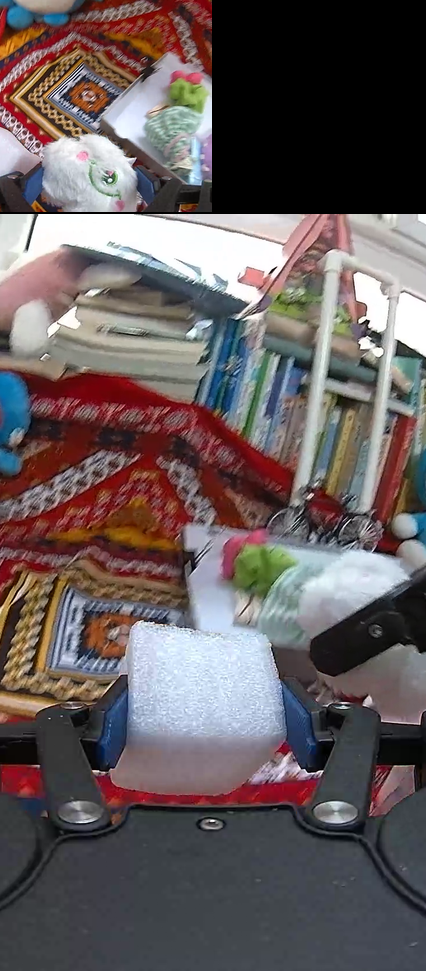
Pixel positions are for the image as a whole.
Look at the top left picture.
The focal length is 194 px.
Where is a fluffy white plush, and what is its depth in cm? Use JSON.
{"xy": [84, 169], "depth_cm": 11.4}
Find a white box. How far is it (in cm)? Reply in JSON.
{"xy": [125, 114], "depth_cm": 30.3}
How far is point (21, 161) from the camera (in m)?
0.153
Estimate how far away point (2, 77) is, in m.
0.336
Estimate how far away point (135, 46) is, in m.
0.398
